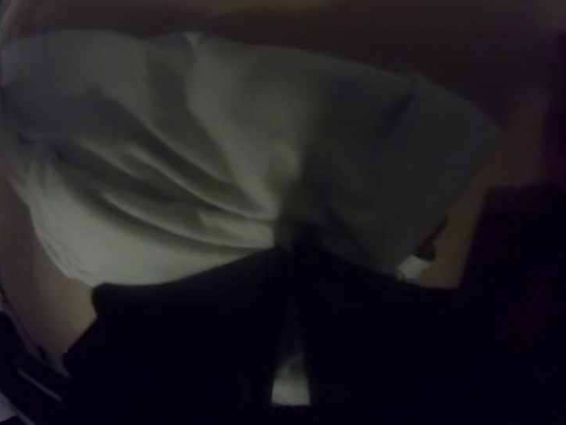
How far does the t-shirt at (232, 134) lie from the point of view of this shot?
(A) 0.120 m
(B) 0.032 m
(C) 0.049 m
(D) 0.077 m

A

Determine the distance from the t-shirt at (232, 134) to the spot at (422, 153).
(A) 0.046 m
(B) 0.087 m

B

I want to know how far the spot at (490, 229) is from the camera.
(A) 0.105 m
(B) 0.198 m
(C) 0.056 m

A

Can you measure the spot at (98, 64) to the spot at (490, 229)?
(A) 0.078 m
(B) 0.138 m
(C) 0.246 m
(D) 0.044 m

C

